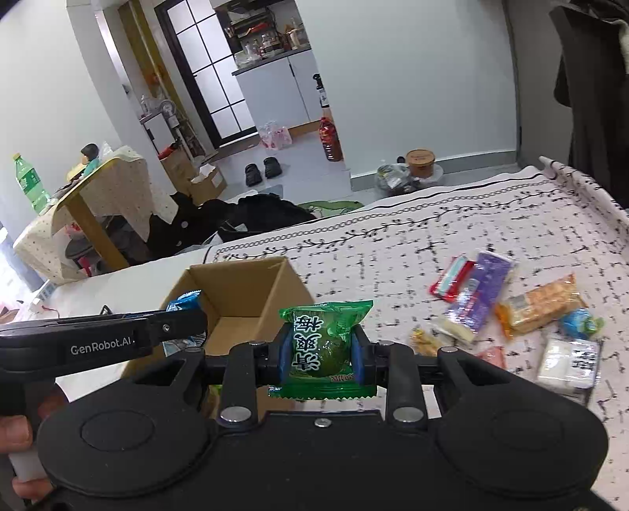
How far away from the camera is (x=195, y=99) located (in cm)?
259.9

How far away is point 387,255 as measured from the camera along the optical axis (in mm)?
400

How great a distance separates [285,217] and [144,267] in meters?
0.67

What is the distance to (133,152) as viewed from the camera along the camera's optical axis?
76.1cm

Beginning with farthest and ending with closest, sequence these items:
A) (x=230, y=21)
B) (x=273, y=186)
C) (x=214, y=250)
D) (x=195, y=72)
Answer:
(x=195, y=72) → (x=230, y=21) → (x=273, y=186) → (x=214, y=250)

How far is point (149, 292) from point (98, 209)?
91.1 centimetres

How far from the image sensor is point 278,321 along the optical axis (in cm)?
26.8

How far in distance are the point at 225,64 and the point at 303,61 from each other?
0.98 meters

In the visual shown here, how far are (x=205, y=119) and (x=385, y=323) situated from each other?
3225 mm

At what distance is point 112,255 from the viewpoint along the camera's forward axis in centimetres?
90.9

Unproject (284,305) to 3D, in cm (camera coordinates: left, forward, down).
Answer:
(3.7, 28.5, 4.5)

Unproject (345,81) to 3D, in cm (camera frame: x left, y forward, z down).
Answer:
(-10.1, 112.7, -78.9)

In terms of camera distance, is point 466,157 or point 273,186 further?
point 273,186

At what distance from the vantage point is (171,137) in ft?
8.10

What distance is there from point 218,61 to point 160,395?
323.8 cm

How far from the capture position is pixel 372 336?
1.033 ft

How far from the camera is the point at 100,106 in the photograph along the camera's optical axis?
1095 millimetres

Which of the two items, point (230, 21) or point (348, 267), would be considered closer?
point (348, 267)

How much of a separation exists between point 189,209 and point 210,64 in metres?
2.04

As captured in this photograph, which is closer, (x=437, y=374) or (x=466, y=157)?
(x=437, y=374)

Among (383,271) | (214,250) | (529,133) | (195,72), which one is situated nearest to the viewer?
(383,271)

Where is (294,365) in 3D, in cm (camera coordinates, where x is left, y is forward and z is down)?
(1.2, 11.9, 4.5)

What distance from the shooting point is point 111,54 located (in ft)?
5.78
